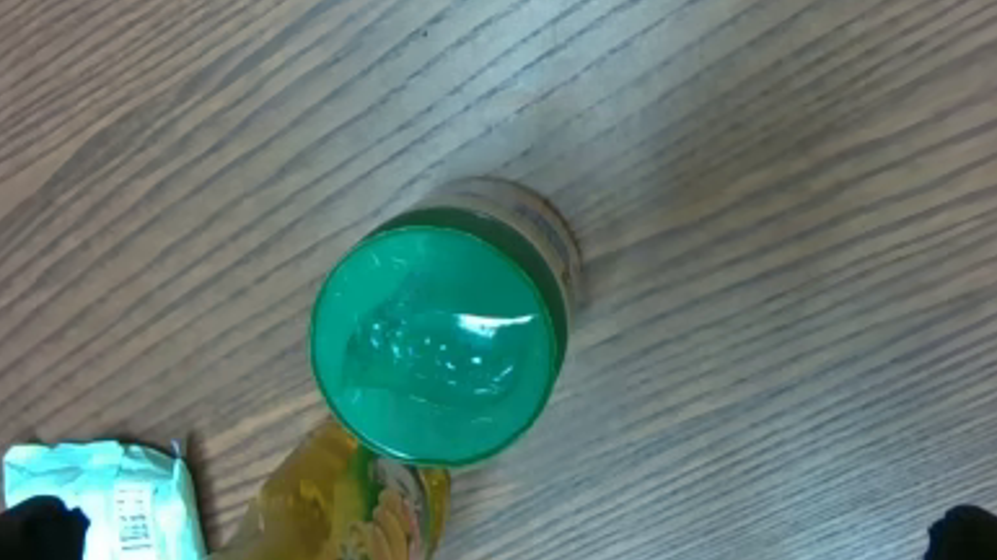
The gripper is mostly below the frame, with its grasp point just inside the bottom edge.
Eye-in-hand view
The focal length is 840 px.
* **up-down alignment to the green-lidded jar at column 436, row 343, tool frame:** Down: 4.1 cm
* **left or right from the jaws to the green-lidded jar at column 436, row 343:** Left
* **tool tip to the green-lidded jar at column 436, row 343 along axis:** 10.9 cm
